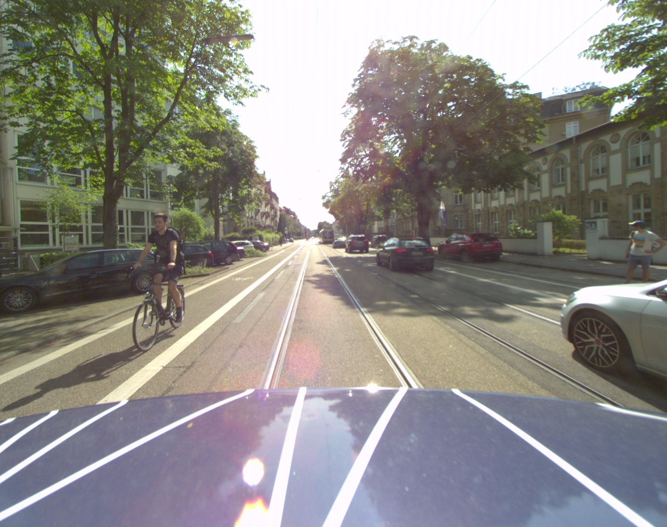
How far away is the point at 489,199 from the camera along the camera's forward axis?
33312 mm

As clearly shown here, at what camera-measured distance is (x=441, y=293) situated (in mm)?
8712

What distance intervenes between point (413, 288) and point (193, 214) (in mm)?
24526

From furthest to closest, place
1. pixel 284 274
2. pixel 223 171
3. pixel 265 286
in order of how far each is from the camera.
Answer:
pixel 223 171 → pixel 284 274 → pixel 265 286

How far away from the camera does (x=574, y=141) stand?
22.3m

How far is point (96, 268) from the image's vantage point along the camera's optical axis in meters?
7.75

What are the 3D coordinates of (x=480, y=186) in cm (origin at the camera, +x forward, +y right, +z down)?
(1880, 878, -472)

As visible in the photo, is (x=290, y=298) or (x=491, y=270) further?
(x=491, y=270)

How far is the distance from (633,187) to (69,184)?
3442 cm

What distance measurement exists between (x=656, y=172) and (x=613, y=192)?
2446 millimetres

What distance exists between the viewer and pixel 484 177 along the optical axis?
1923 cm

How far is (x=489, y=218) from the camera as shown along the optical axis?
1318 inches

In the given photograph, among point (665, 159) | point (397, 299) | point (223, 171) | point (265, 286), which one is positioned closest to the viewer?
point (397, 299)

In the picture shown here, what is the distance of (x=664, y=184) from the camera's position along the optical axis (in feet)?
57.5

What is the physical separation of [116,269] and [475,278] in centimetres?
1204

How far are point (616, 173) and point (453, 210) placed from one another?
86.0 feet

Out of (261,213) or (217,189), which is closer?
(217,189)

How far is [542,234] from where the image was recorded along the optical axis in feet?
58.5

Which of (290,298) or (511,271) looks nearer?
(290,298)

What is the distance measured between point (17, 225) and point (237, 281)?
14302mm

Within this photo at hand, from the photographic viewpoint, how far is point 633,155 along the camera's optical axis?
19.2 metres

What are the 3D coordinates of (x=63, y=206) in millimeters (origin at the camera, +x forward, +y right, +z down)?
(13910, -14111, -2929)

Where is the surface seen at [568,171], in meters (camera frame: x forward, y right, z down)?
(23.38, 17.12, -6.87)
